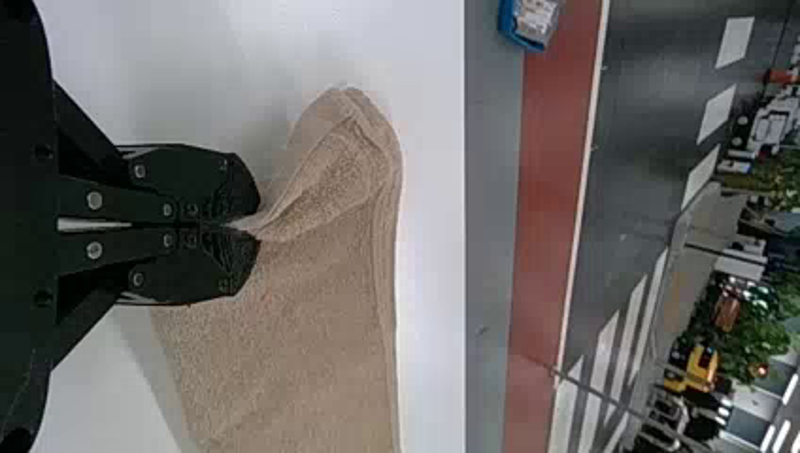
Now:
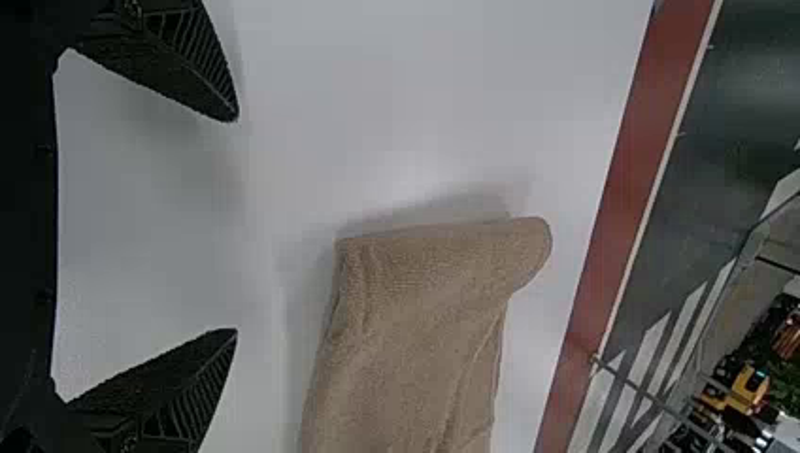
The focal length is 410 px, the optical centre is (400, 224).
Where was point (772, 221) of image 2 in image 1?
[692, 210]
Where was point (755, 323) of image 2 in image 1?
[697, 303]
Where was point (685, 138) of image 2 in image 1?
[600, 149]
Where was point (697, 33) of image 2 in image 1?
[590, 56]
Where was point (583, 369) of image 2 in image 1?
[545, 382]
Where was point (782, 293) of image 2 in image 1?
[714, 271]
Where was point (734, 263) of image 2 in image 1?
[667, 253]
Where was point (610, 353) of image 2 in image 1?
[569, 363]
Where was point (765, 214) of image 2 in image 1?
[684, 204]
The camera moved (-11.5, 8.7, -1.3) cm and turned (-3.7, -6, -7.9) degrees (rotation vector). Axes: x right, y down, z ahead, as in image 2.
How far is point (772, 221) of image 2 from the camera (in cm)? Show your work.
In image 1: (692, 210)
Lens distortion: small
With the camera's turn undone = (692, 210) rotated by (3.7, 6, 7.9) degrees = (763, 228)
Parallax in x = 763 - 772 = -9 px, too small to triangulate
Depth: about 565.2 cm
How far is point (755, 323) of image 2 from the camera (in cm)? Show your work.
In image 1: (697, 303)
Lens distortion: small
With the camera's turn undone = (697, 303) rotated by (3.7, 6, 7.9) degrees = (750, 327)
Parallax in x = 750 - 755 = -5 px, too small to triangulate
Depth: about 766.5 cm
